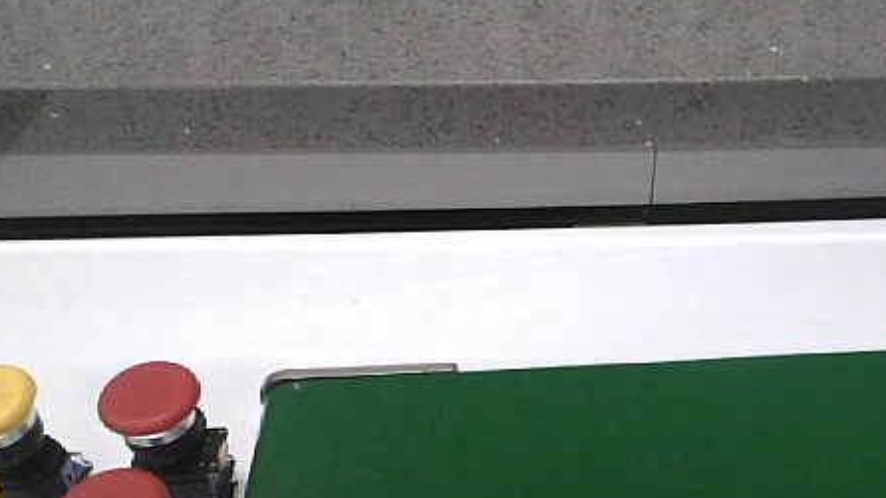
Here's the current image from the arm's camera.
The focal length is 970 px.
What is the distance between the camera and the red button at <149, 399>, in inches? 14.9 inches.
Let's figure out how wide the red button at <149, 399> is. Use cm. 3.7 centimetres.
